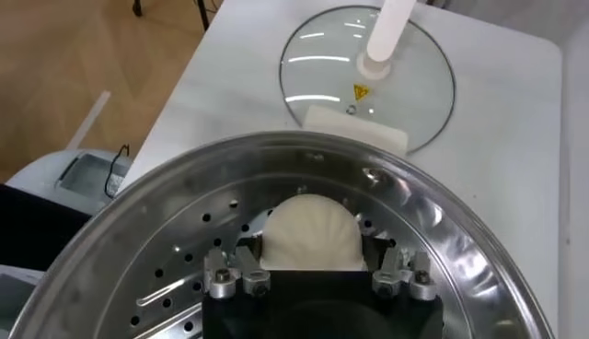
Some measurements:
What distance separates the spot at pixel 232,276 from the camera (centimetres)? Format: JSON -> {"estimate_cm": 15.2}
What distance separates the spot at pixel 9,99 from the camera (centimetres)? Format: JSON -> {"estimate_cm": 127.1}
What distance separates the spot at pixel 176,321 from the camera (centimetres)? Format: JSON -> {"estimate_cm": 22.6}
